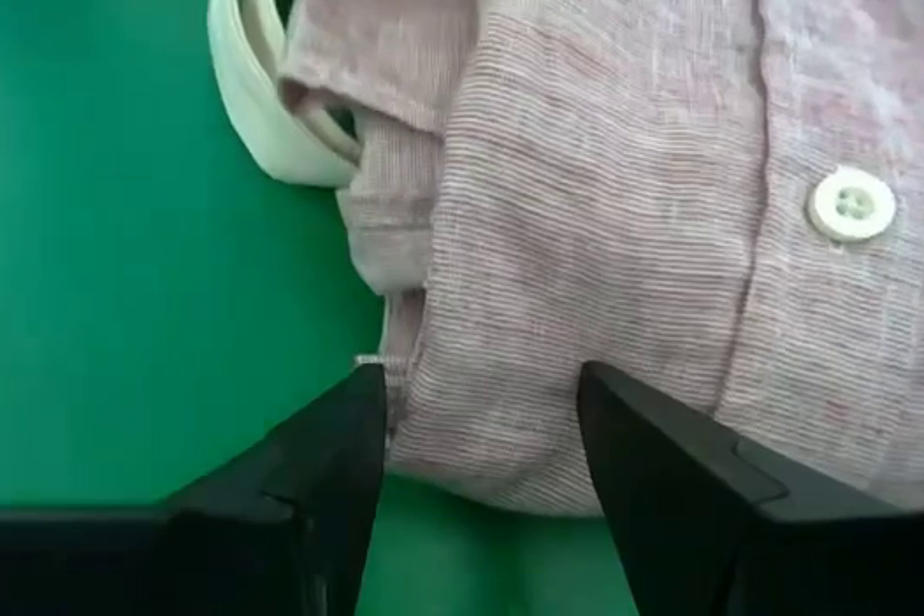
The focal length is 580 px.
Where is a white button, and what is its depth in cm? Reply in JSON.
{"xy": [851, 206], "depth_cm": 10.2}
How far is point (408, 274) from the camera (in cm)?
12.0
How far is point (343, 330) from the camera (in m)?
0.149
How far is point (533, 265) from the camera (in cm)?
10.3
